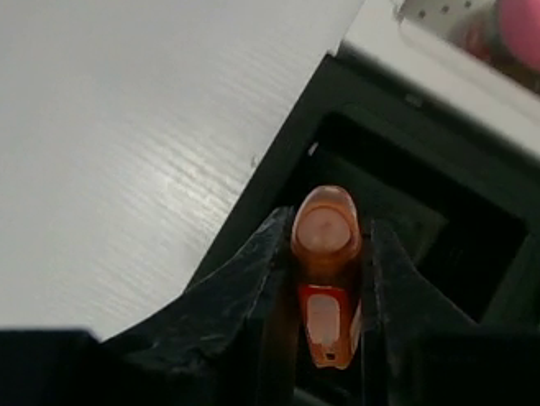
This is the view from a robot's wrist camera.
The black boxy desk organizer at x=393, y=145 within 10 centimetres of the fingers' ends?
Yes
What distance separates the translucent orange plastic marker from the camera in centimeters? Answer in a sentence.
The z-distance from the camera to the translucent orange plastic marker is 11.8 centimetres.
